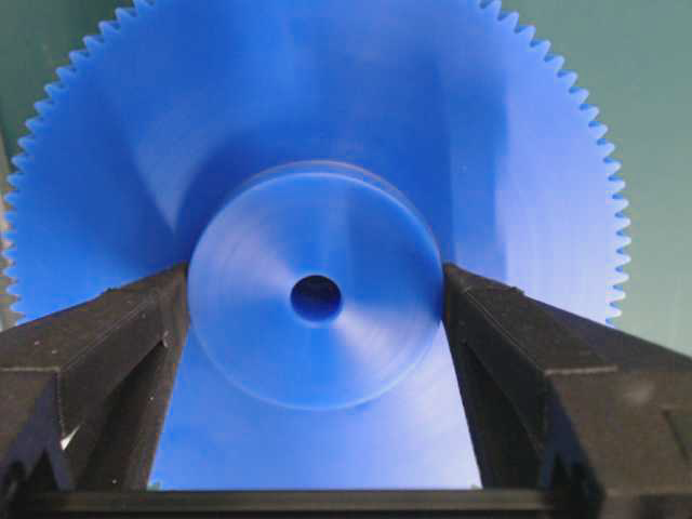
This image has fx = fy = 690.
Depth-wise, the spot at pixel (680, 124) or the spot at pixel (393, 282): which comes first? The spot at pixel (393, 282).
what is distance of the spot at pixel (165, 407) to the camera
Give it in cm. 14.6 cm.
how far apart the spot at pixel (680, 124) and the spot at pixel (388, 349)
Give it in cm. 11.1 cm.
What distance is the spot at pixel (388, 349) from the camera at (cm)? 16.5 cm.
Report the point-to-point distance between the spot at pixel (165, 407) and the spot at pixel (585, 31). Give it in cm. 14.8 cm.
